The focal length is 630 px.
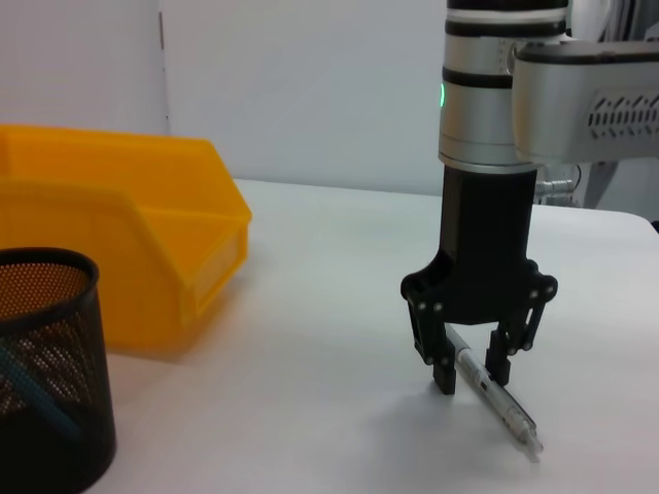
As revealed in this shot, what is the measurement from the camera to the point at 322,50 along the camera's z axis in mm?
757

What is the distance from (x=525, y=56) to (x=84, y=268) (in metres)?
0.228

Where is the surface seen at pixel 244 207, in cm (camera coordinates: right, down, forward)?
(-6.4, -3.5, 51.0)

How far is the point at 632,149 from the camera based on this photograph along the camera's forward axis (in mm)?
261

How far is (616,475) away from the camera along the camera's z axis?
0.331 meters

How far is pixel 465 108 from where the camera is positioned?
28.9 centimetres

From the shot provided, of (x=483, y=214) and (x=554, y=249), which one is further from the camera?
(x=554, y=249)

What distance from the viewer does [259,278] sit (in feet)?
1.775

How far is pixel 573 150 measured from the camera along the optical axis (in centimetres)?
25.6

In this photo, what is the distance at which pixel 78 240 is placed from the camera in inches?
15.79

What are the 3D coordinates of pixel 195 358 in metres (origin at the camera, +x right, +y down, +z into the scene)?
(-0.086, 0.074, 0.424)

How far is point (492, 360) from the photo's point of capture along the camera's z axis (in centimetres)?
38.8

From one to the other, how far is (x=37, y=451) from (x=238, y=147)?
588 mm

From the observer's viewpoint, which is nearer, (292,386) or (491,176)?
(491,176)

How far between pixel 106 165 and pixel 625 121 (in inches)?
15.67

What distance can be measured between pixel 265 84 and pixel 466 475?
58.5cm

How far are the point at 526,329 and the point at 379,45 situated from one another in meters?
0.474

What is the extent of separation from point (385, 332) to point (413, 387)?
6.8 centimetres

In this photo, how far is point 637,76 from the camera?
0.807 feet

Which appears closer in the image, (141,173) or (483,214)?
(483,214)

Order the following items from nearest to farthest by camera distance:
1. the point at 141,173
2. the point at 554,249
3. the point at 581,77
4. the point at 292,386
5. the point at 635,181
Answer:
the point at 581,77 → the point at 292,386 → the point at 141,173 → the point at 554,249 → the point at 635,181

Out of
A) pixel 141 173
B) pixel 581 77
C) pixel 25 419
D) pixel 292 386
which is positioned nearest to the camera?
pixel 581 77

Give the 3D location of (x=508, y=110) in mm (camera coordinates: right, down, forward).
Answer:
(83, -63, 283)
